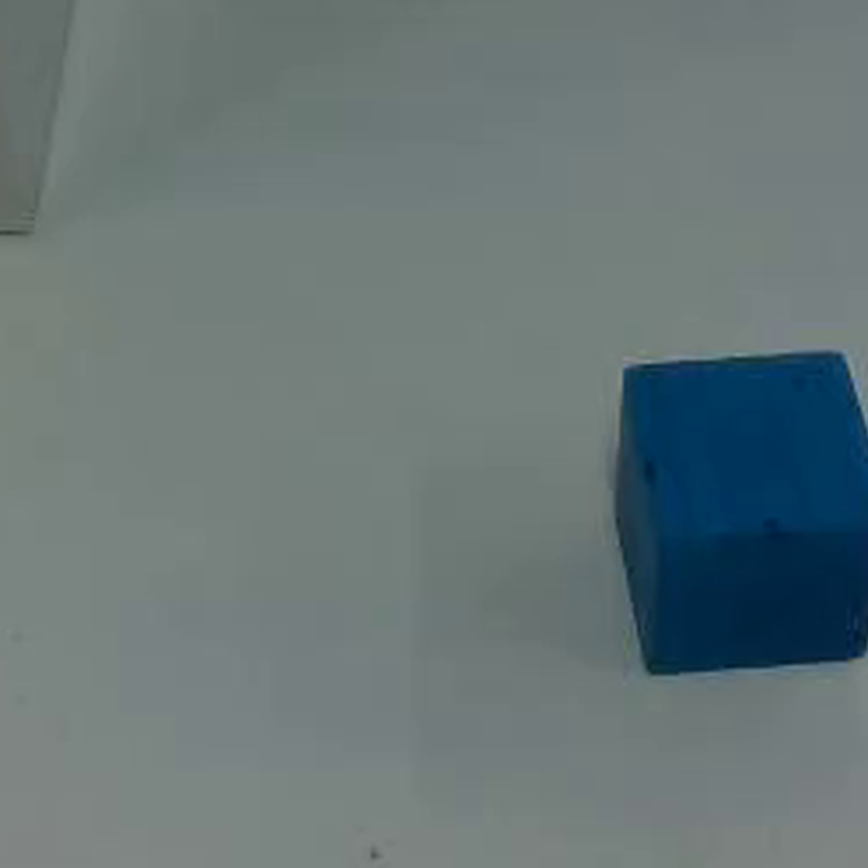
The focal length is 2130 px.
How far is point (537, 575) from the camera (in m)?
0.490
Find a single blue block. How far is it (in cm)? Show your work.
Location: (754, 505)
Opposite edges: (741, 359), (766, 666)
Apparent size = sqrt((766 - 741)^2 + (666 - 359)^2) = 308 px
Actual size ≈ 6.7 cm
Distance from the camera = focal length * actual size / apparent size = 2130 * 6.7 / 308 = 46.3 cm
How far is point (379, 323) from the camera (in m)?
0.543
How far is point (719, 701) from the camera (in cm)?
46.6
